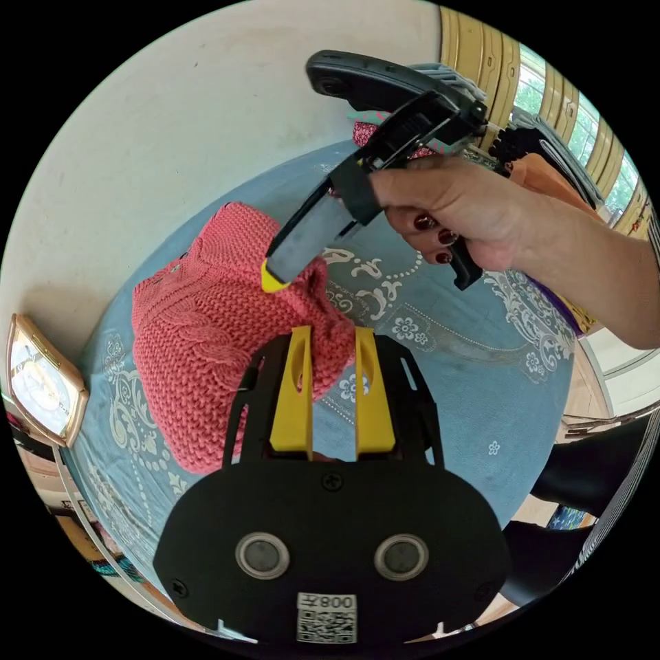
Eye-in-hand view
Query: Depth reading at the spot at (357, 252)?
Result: 13.4 in.
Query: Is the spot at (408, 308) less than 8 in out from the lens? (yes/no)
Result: No.
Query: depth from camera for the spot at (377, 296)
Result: 12.1 in.
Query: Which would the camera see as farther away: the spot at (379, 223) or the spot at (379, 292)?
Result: The spot at (379, 223).
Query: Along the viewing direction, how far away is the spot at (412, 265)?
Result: 12.9 in.
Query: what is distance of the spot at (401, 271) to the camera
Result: 12.7 in.
